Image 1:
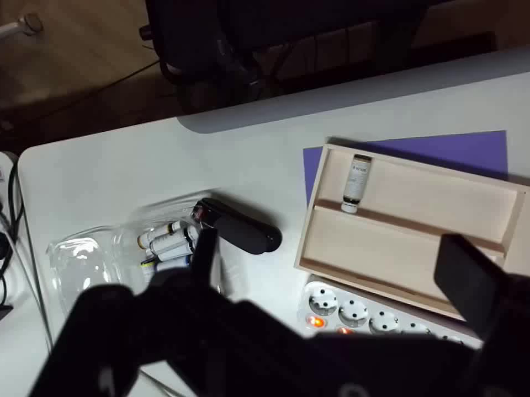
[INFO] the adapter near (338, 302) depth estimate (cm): 55.2
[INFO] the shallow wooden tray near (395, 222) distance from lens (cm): 54.8
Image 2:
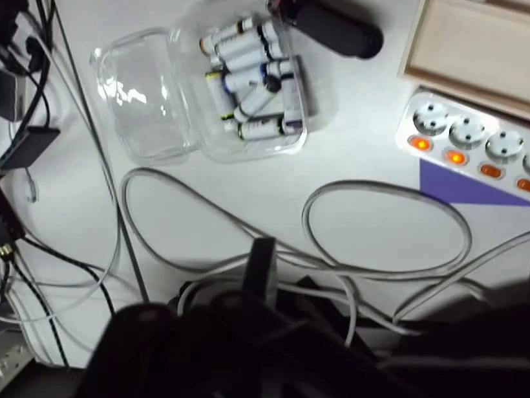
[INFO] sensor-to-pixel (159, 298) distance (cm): 83.3
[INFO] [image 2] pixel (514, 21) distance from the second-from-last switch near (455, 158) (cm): 15.1
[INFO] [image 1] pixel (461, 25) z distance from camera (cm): 122.2
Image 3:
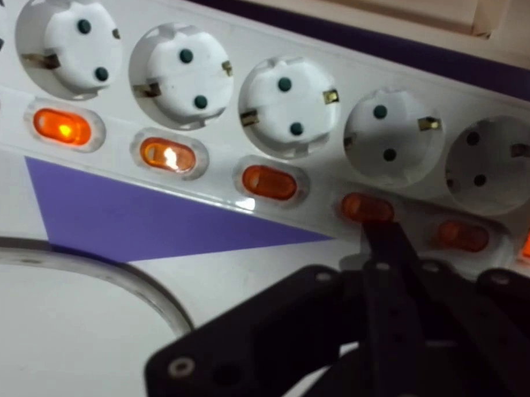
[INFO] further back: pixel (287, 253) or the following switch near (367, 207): pixel (287, 253)
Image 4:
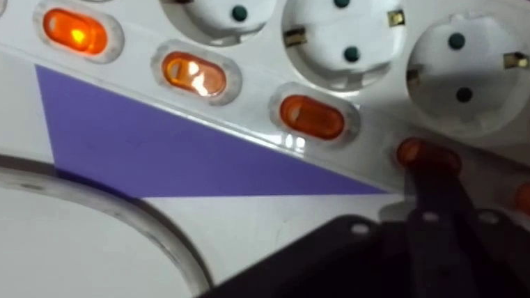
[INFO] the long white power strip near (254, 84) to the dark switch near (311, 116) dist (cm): 2.2
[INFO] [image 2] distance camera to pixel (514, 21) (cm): 46.4
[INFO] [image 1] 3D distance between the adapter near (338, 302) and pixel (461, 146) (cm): 26.1
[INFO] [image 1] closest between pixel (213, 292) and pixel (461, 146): pixel (213, 292)
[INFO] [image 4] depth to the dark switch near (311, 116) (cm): 16.8
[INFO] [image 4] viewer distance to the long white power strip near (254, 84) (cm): 17.0
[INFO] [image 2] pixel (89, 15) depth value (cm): 67.4
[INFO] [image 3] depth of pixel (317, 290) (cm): 11.2
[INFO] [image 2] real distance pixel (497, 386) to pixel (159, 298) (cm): 79.2
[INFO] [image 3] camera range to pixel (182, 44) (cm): 17.5
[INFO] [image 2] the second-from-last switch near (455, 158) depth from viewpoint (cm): 51.4
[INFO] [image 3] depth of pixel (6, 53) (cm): 16.8
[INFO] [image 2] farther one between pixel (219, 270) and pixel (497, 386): pixel (219, 270)
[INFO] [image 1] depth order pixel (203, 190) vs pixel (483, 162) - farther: pixel (203, 190)
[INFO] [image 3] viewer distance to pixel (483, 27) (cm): 16.8
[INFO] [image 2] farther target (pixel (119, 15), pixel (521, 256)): pixel (119, 15)
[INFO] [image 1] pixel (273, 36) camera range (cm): 82.3
